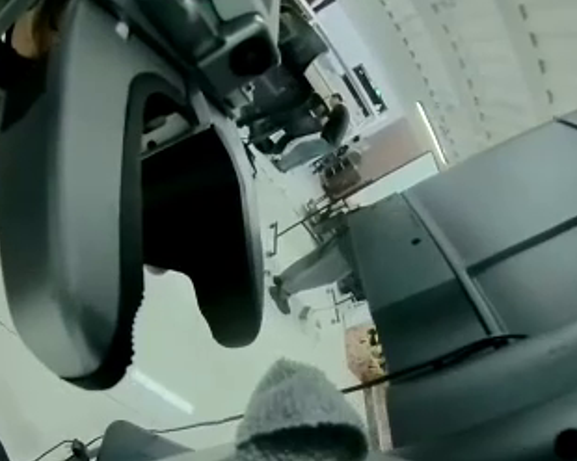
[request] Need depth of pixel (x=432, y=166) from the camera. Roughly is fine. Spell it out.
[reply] Two hundred forty-four centimetres.
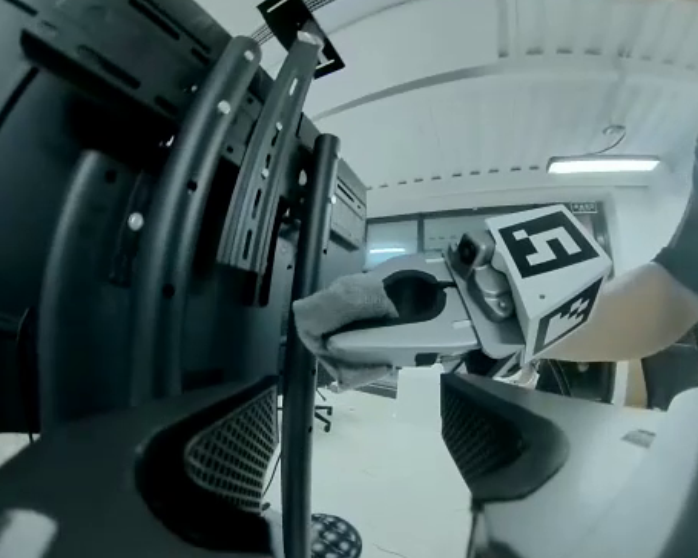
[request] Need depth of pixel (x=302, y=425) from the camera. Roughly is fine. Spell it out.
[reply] Thirty-one centimetres.
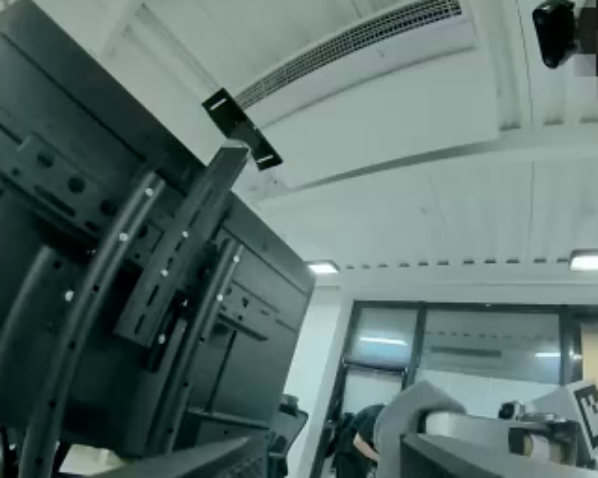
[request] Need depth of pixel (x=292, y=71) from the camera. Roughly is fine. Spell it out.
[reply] One hundred forty-five centimetres.
